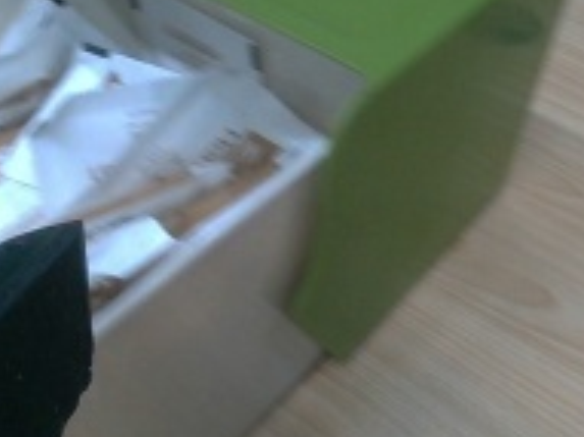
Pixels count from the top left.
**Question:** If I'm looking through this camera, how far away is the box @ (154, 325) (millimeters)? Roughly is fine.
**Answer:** 141 millimetres

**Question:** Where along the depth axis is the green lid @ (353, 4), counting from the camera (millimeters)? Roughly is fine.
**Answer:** 177 millimetres

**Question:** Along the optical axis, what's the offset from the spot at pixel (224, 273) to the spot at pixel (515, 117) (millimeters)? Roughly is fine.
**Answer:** 107 millimetres

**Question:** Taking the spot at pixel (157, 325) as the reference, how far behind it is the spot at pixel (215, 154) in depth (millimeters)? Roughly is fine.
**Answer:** 43 millimetres

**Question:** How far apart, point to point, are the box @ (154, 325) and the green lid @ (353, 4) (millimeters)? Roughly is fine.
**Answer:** 98 millimetres

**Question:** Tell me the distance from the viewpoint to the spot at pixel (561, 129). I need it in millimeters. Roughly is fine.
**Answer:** 334 millimetres

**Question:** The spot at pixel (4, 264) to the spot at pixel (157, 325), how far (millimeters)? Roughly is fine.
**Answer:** 66 millimetres

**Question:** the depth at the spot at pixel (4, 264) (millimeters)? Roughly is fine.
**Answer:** 79 millimetres

